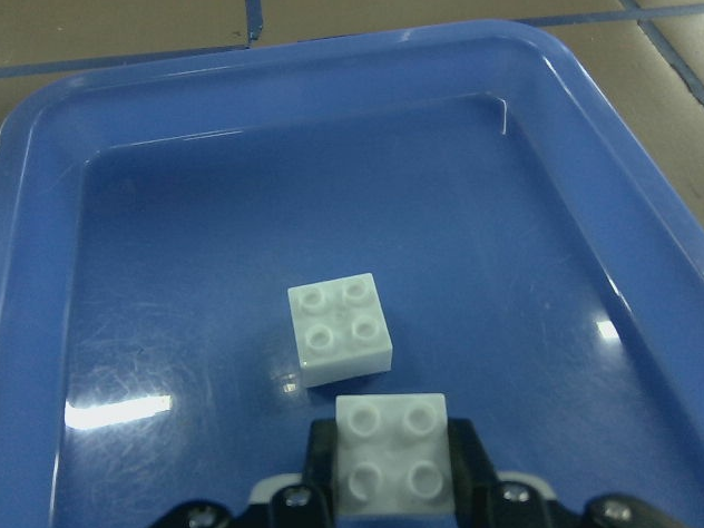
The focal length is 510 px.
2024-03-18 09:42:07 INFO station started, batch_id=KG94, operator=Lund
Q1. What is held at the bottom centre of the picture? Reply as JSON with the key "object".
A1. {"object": "white toy block"}

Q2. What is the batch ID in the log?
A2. The batch ID is KG94

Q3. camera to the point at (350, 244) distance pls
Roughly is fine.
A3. 22 cm

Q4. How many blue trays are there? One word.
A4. One

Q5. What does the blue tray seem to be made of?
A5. Smooth plastic

